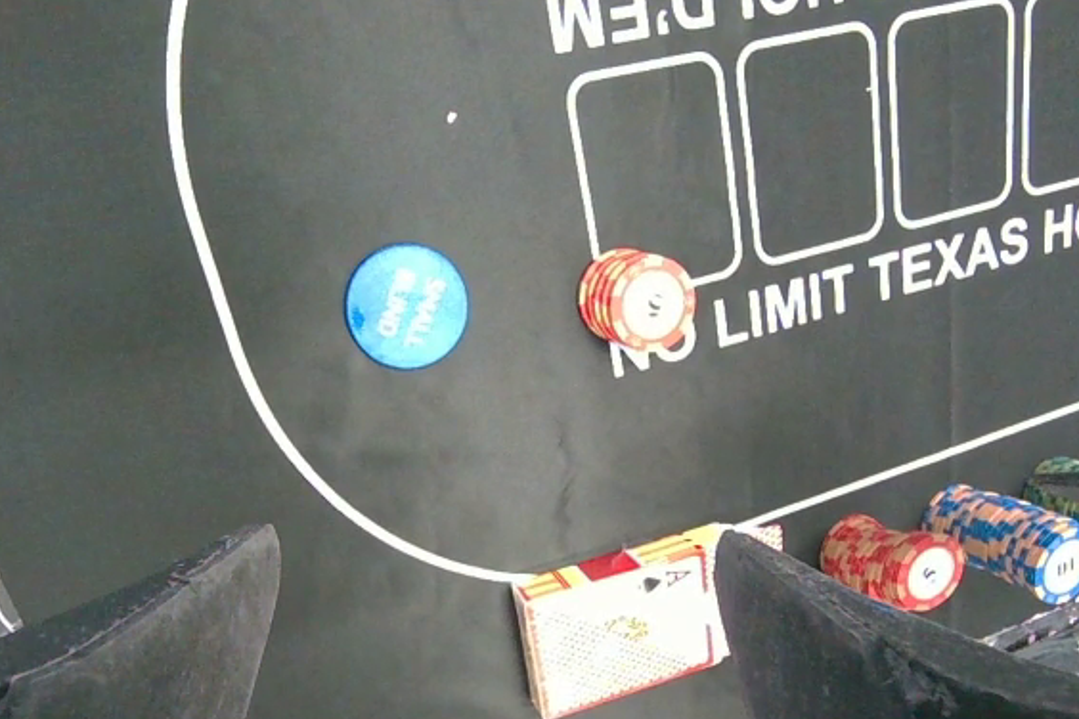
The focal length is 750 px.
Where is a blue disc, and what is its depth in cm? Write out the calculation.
Position in the image: (406, 301)
Opposite edges: (407, 245), (407, 368)
Size in the image = 368 - 245 = 123 px
Real size ≈ 4.8 cm
Depth = focal length * real size / size in the image = 750 * 4.8 / 123 = 29.3 cm
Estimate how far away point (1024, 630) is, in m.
0.470
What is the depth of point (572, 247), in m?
0.317
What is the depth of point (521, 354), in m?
0.323
